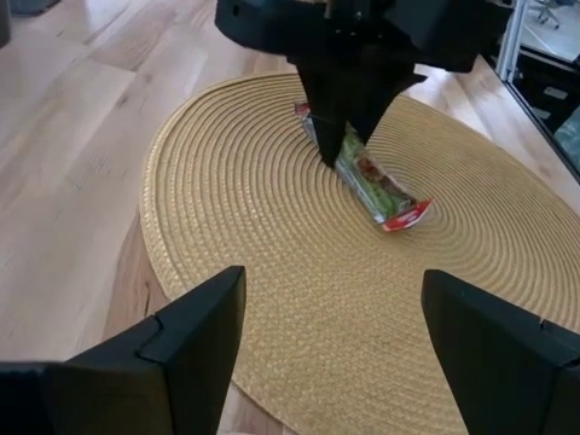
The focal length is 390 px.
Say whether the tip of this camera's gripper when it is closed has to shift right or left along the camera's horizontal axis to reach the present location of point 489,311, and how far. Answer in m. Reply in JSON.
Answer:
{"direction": "right", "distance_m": 0.025}

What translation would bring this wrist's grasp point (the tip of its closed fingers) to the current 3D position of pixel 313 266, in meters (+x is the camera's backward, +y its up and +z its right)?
(-0.114, -0.008, -0.001)

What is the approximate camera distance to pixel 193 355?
0.069 metres

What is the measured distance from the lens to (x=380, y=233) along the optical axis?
0.842 feet

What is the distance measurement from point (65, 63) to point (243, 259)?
0.713 feet

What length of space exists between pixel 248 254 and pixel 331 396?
8.5 cm

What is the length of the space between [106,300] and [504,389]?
0.539ft

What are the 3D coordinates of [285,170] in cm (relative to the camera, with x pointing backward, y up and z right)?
(-27.5, 3.3, -0.3)

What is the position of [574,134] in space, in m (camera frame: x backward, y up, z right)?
(-2.416, 0.533, 1.832)

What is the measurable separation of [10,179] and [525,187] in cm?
39.7

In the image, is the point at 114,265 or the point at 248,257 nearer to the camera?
the point at 114,265

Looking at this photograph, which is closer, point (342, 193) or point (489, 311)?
point (489, 311)

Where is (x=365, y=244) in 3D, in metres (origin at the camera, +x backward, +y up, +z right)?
(-0.247, -0.017, 0.048)

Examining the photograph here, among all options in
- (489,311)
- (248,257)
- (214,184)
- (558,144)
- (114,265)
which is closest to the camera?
(489,311)

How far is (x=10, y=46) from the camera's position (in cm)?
29.5

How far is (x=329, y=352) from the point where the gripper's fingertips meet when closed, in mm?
92

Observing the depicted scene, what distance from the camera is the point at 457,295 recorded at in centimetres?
8.6

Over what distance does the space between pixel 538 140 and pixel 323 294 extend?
40.5 centimetres

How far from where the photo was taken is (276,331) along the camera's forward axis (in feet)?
0.619

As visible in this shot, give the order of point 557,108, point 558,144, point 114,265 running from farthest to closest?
point 557,108, point 558,144, point 114,265

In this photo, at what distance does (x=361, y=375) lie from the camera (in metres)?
0.184

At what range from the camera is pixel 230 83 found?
33.7 centimetres

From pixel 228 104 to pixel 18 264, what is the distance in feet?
0.622

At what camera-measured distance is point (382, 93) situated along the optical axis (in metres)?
0.274

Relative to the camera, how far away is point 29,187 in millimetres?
211

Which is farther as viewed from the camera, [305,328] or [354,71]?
[354,71]

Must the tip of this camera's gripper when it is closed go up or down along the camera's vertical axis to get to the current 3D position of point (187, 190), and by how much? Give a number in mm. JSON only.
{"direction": "up", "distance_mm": 36}
